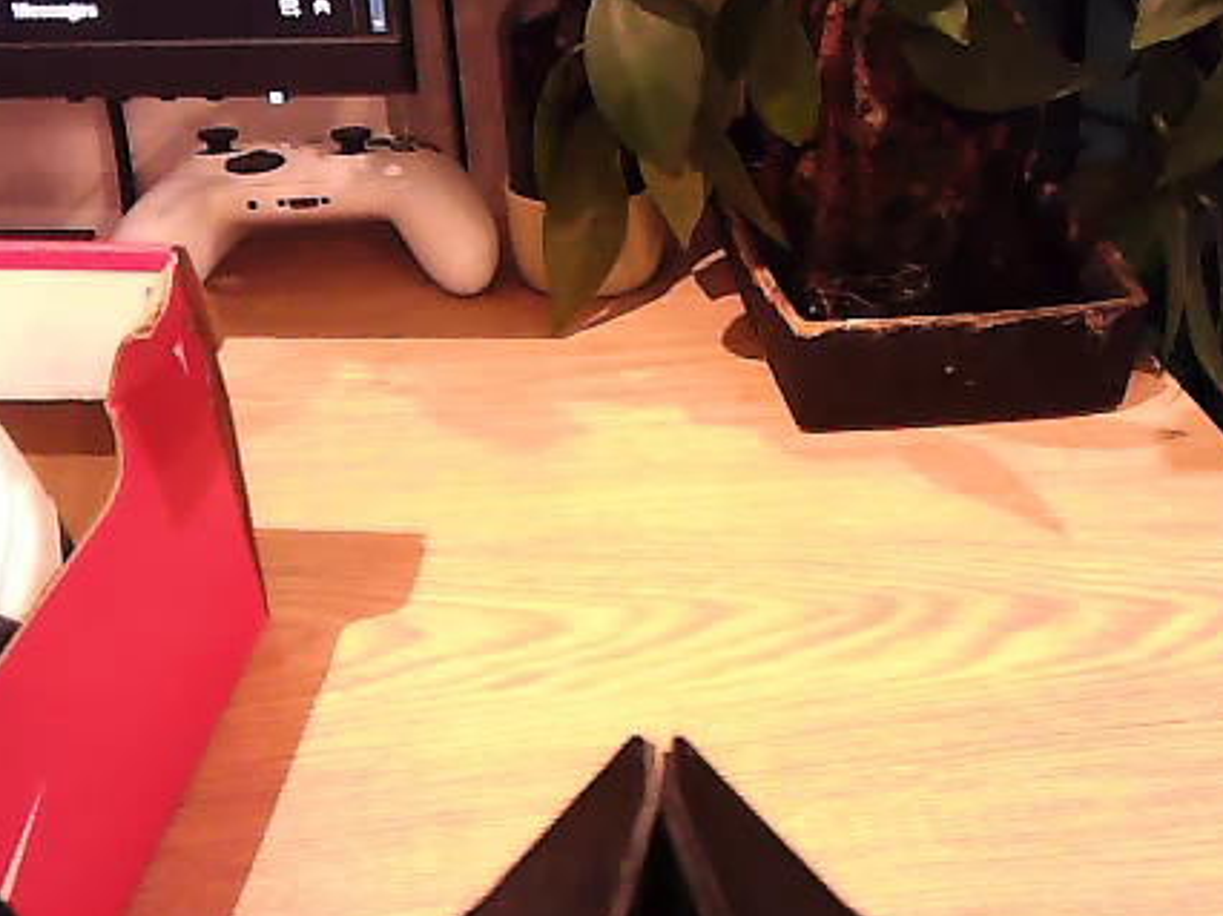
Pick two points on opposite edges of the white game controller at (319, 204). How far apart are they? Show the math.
True size ≈ 14.5 cm
Edges: (144, 193), (491, 216)
Apparent size = √((491 - 144)² + (216 - 193)²) = 348 px
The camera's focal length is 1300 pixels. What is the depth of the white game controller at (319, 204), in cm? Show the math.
Distance = focal length × true size / apparent size = 1300 × 14.5 / 348 = 54.2 cm
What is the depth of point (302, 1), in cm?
41.2
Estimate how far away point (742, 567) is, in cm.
38.7
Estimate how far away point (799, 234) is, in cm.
49.1
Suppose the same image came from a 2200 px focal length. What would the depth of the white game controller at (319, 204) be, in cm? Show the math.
Distance = focal length × true size / apparent size = 2200 × 14.5 / 348 = 91.7 cm
